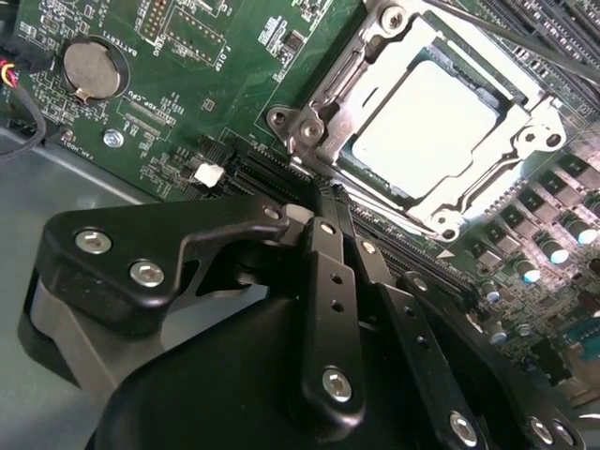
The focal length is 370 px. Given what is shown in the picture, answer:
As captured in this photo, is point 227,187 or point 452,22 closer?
point 452,22

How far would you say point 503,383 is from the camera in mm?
85

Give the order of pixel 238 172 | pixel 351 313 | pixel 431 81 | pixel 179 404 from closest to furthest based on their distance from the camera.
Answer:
pixel 179 404 < pixel 351 313 < pixel 431 81 < pixel 238 172

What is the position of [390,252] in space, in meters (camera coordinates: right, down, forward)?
(0.044, 0.014, 0.179)

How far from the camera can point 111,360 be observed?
6.2 cm

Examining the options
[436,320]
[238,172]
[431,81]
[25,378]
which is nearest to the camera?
[436,320]

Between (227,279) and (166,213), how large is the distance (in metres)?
0.03

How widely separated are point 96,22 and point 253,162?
0.243ft

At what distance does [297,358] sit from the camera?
0.223 ft

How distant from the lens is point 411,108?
13.5cm

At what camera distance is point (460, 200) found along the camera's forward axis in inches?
6.33

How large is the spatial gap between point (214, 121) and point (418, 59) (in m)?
0.08

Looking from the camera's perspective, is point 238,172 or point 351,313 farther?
point 238,172

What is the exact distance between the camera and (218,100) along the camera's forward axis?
144 millimetres

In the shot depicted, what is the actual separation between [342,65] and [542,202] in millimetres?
103

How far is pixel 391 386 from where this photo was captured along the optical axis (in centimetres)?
7.7

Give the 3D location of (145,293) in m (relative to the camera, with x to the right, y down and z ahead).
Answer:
(-0.027, 0.013, 0.066)

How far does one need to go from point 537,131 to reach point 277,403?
137mm

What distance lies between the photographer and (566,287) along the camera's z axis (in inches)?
7.40

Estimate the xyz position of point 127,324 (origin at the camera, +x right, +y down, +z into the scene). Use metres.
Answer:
(-0.031, 0.018, 0.067)

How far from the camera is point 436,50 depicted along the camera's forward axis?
128 millimetres
